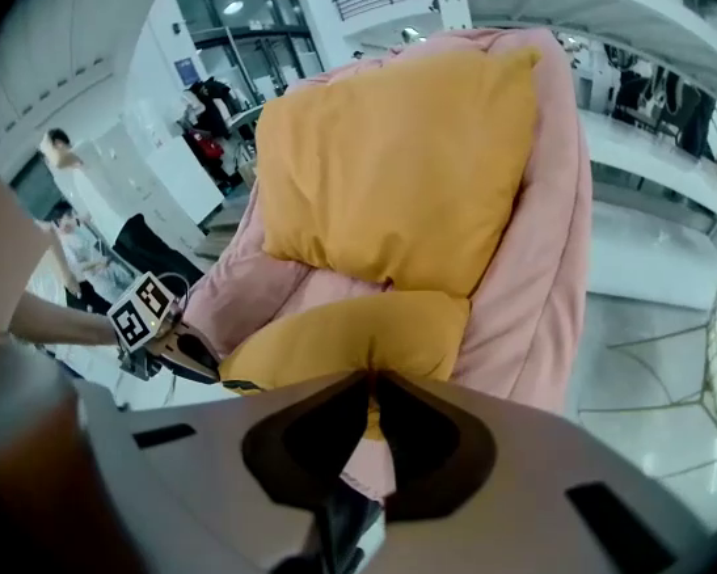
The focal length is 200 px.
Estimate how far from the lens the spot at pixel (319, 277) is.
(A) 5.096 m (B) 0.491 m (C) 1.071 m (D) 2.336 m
B
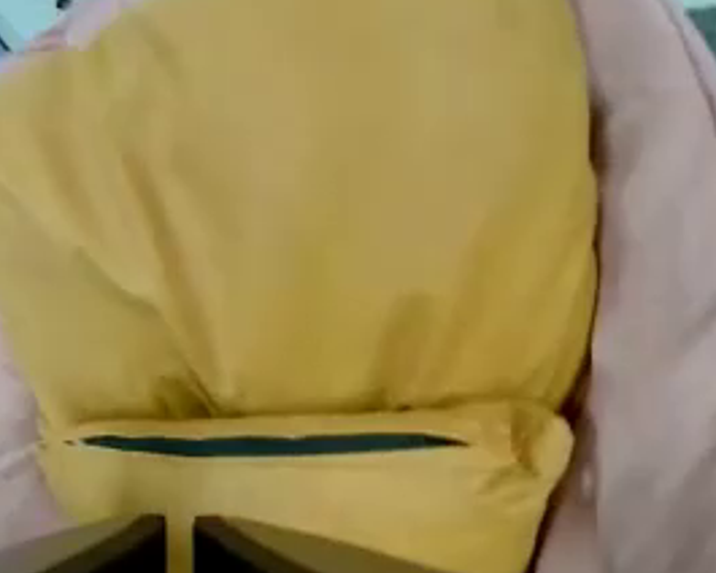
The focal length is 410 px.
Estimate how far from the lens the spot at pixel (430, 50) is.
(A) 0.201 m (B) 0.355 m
A
